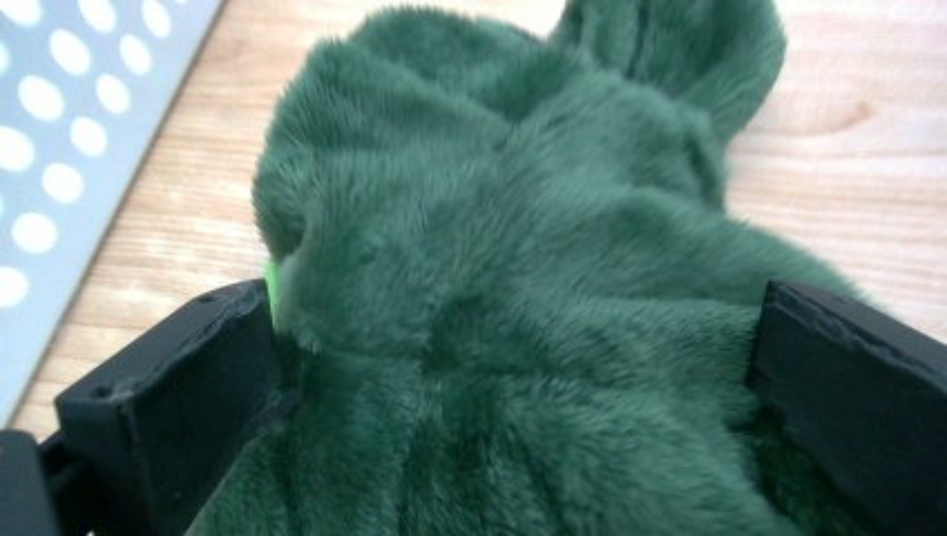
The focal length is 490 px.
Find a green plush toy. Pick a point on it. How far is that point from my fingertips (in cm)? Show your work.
Where the fingertips would meet: at (511, 295), depth ≈ 11.2 cm
Green plush toy: at (523, 273), depth ≈ 8.6 cm
Ahead = object depth − fingertip depth = 8.6 − 11.2 = -2.6 cm
Right of the fingertips ≈ 0.0 cm
Down from the fingertips ≈ -0.5 cm
Distance = √(ahead² + right² + down²) = √((-2.6)² + 0.0² + (-0.5)²) = 2.6 cm
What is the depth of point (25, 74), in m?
0.114
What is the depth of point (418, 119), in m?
0.102
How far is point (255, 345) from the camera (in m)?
0.077
